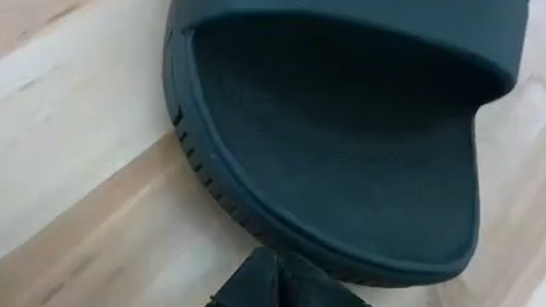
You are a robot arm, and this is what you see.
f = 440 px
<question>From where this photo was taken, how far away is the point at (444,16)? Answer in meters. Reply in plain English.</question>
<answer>The depth is 0.111 meters.</answer>
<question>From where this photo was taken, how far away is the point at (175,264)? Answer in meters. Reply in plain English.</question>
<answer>The depth is 0.116 meters.</answer>
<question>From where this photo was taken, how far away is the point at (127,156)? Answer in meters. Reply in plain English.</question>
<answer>The depth is 0.120 meters.</answer>
